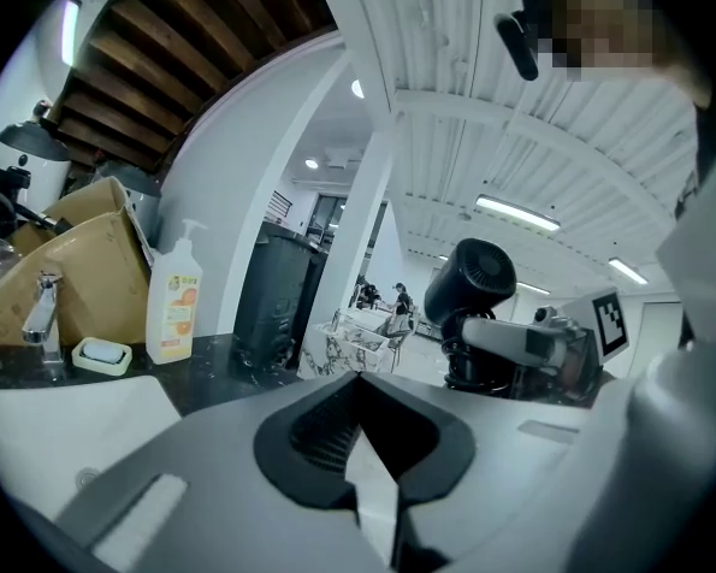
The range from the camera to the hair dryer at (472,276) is 5.7 inches.
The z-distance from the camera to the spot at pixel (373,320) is 82.2 inches.
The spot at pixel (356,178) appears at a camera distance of 58.3 inches.
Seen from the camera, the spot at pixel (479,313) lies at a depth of 6.1 inches.
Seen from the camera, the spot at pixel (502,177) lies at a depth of 65.1 inches.
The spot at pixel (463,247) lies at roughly 6.1 inches from the camera.
